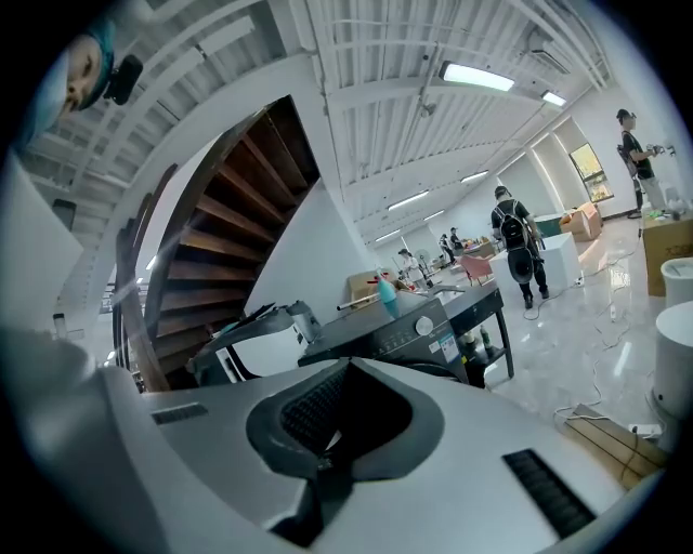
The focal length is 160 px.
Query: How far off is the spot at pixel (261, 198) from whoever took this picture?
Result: The spot at pixel (261, 198) sits about 1.43 m away.
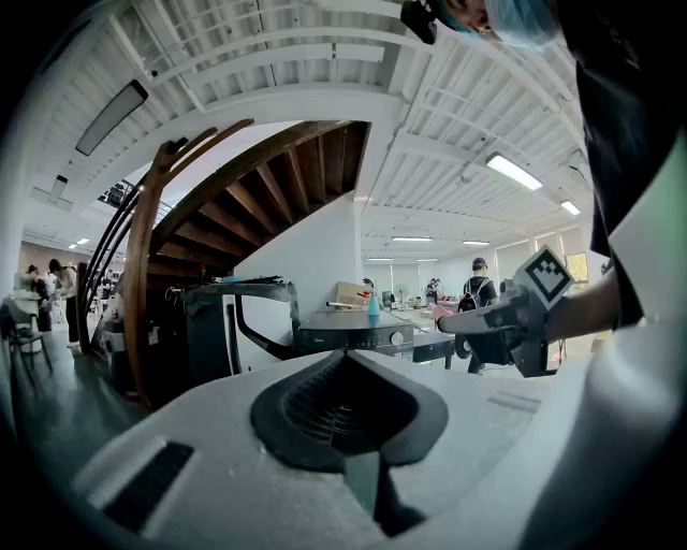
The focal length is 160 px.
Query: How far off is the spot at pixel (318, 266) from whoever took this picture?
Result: The spot at pixel (318, 266) sits about 2.22 m away.
